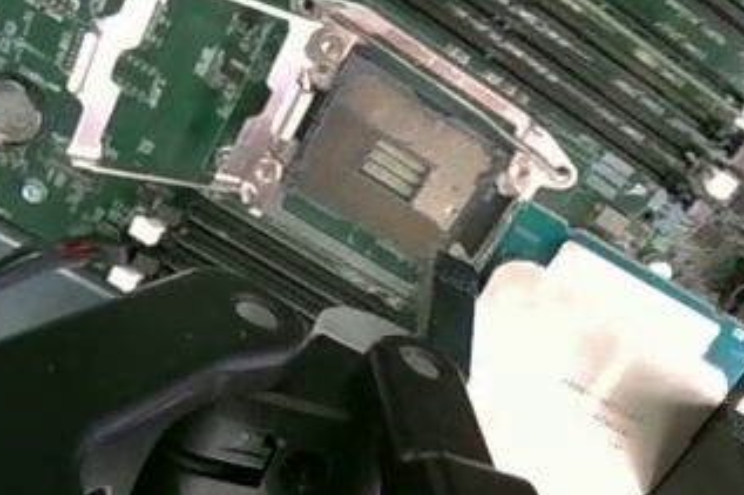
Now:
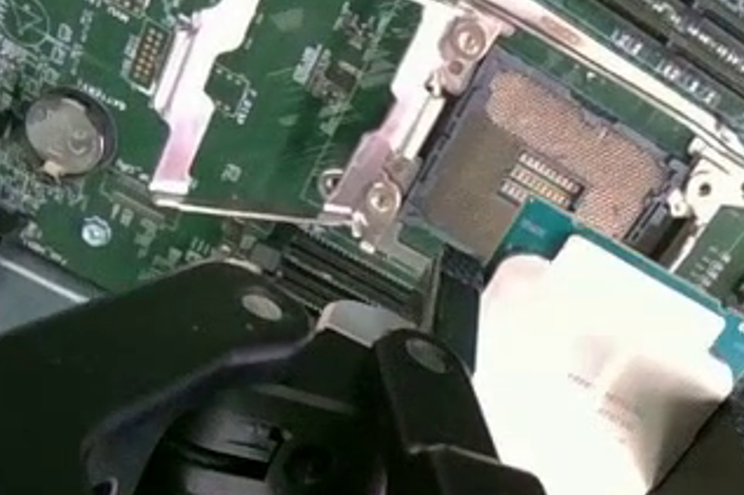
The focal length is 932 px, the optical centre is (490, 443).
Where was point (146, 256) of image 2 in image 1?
[76, 213]
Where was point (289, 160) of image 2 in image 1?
[192, 138]
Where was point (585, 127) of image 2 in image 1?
[427, 120]
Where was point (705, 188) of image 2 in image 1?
[524, 172]
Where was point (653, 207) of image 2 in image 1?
[485, 187]
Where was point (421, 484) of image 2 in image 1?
on the gripper
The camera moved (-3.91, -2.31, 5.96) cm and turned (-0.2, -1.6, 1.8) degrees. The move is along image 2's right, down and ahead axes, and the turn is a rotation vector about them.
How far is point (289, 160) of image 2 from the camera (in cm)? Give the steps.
In image 1: (192, 138)
Lens distortion: small
With the camera's turn undone = (192, 138) rotated by (0.2, 1.6, -1.8) degrees = (211, 146)
Parallax in x = 211 - 289 = -78 px
Pixels from centre = 211 - 490 = -279 px
Depth = (focal length * move right - pixels from centre * move ahead) / parallax = (932 * (-3.91) - (-279) * 5.96) / (-78) = (-3644.12 - (-1662.84)) / (-78) = -1981.28 / (-78) = 25.4 cm
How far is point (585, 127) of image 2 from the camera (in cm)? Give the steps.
In image 1: (427, 120)
Lens distortion: small
With the camera's turn undone = (427, 120) rotated by (0.2, 1.6, -1.8) degrees = (443, 119)
Parallax in x = 443 - 585 = -142 px
Pixels from centre = 443 - 490 = -47 px
Depth = (focal length * move right - pixels from centre * move ahead) / parallax = (932 * (-3.91) - (-47) * 5.96) / (-142) = (-3644.12 - (-280.12)) / (-142) = -3364 / (-142) = 23.7 cm
